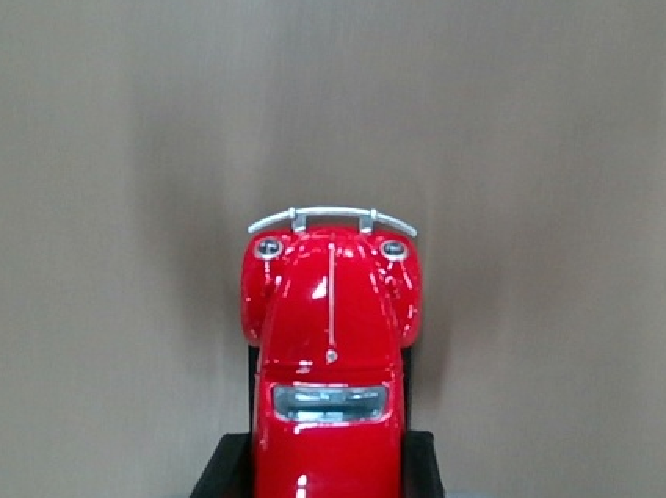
Can you tell me whether point column 552, row 49 or the red beetle toy at column 328, row 412 is closer to the camera? red beetle toy at column 328, row 412
what depth is point column 135, row 386 at
Use centimetres. Digits only. 17.3
I'd like to know the distance between point column 365, row 177 and point column 552, row 49. Use centimetres. Digits only. 5.9
